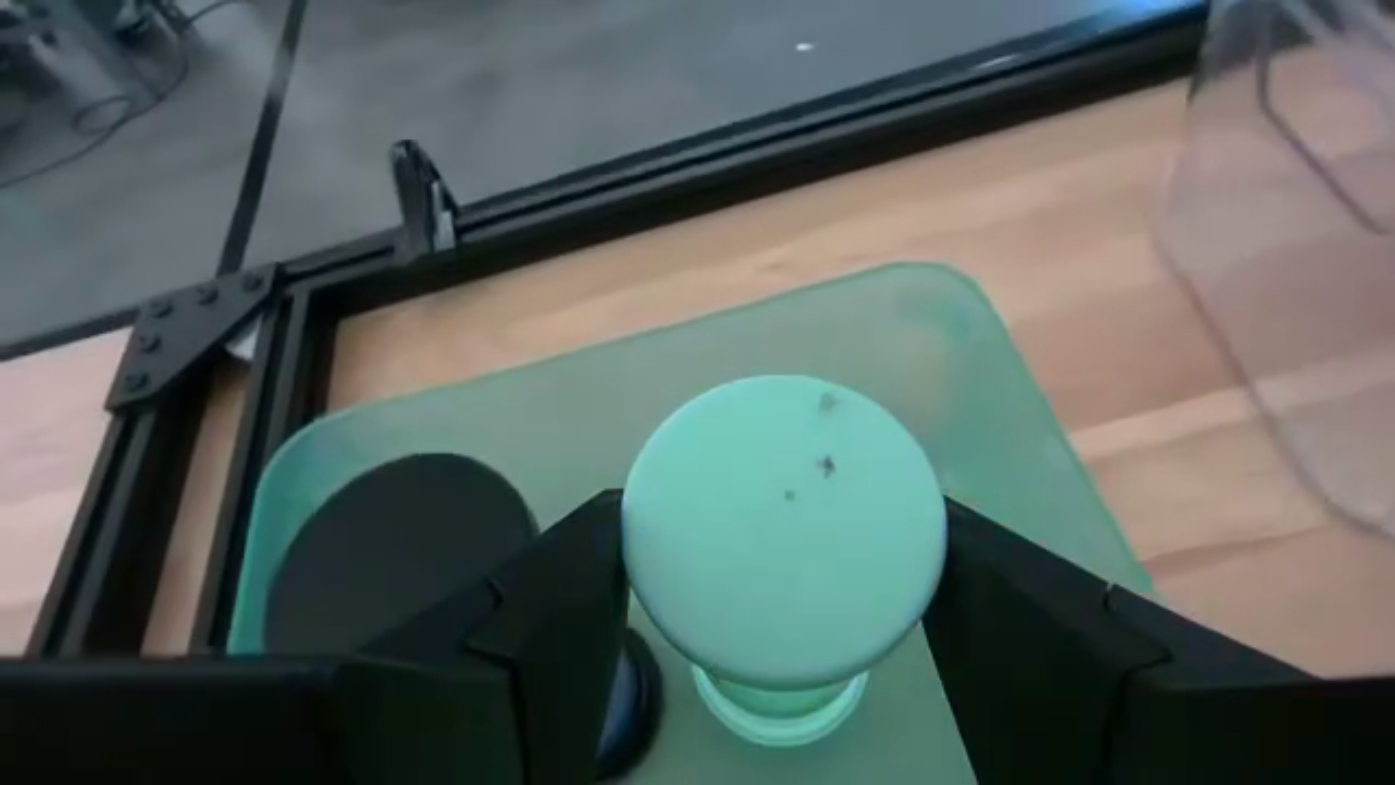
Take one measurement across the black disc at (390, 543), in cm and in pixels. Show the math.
Physical size: about 4.4 cm
Edges: (265, 615), (504, 480)
Apparent size = sqrt((504 - 265)^2 + (615 - 480)^2) = 274 px
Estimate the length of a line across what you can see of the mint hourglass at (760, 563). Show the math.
Physical size: about 4.4 cm
Edges: (676, 649), (901, 423)
Apparent size = sqrt((901 - 676)^2 + (649 - 423)^2) = 319 px
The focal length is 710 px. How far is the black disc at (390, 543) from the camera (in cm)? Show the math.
Depth = focal length * physical size / apparent size = 710 * 4.4 / 274 = 11.4 cm
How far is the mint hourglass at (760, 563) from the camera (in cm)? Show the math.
Depth = focal length * physical size / apparent size = 710 * 4.4 / 319 = 9.8 cm
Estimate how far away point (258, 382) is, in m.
0.265
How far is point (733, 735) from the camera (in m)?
0.186
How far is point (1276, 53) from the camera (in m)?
0.180
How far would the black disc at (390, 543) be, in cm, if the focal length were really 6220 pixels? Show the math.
Depth = focal length * physical size / apparent size = 6220 * 4.4 / 274 = 99.9 cm
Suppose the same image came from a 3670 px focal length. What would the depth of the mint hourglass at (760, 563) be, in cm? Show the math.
Depth = focal length * physical size / apparent size = 3670 * 4.4 / 319 = 50.6 cm
